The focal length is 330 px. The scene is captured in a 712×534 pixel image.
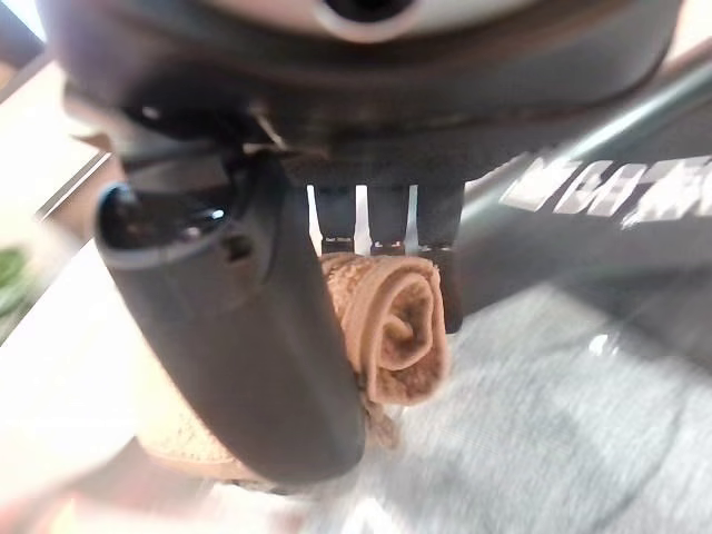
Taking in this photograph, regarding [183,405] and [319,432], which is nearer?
[319,432]

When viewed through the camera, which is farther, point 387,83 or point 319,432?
point 319,432

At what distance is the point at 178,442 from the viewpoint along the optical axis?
117mm

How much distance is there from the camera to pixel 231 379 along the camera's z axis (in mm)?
58

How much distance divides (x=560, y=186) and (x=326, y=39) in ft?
0.563

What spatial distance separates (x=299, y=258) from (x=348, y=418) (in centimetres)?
3.9

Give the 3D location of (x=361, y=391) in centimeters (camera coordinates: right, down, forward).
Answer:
(0.2, 2.7, 8.0)

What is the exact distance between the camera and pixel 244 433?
66 millimetres

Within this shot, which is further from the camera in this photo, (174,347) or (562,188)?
(562,188)

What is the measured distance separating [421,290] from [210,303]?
0.057m

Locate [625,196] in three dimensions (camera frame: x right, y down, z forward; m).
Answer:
(0.122, -0.036, 0.149)

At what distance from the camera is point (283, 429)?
2.63 inches

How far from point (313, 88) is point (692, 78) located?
0.231m

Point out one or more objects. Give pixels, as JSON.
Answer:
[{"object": "roll", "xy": [395, 323]}]

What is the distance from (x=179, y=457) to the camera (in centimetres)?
11.5

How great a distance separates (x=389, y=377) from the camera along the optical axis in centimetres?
9.1

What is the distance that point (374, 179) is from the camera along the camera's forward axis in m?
0.073

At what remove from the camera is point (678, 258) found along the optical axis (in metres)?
0.133
